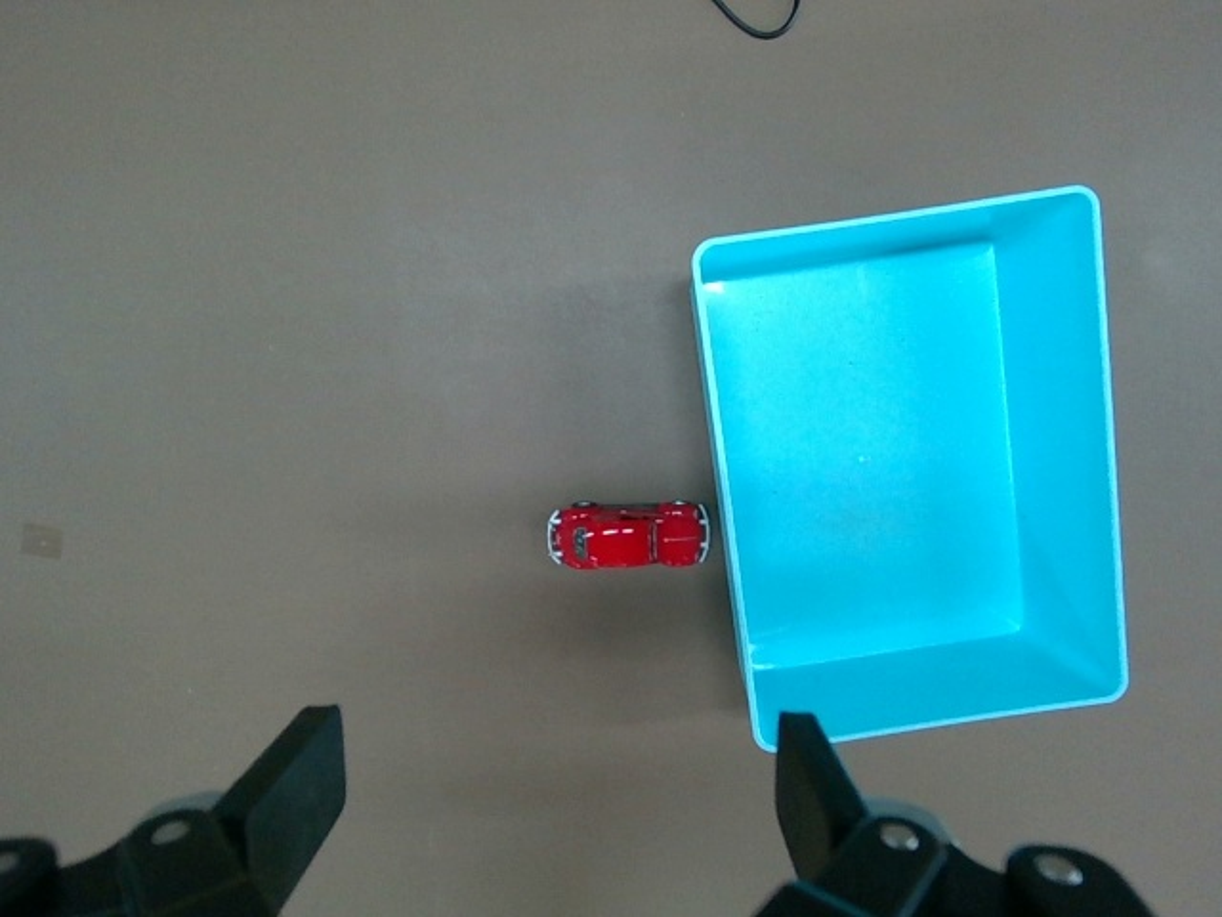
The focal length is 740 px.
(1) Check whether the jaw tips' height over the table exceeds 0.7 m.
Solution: No.
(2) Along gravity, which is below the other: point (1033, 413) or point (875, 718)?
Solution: Point (1033, 413).
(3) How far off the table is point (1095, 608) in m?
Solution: 0.077 m.
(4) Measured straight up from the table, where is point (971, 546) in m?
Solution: 0.000 m.
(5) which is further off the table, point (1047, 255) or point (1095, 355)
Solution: Point (1095, 355).
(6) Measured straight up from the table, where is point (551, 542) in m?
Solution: 0.020 m.
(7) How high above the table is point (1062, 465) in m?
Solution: 0.055 m.
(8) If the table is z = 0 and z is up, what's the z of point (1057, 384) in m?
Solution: 0.057 m.
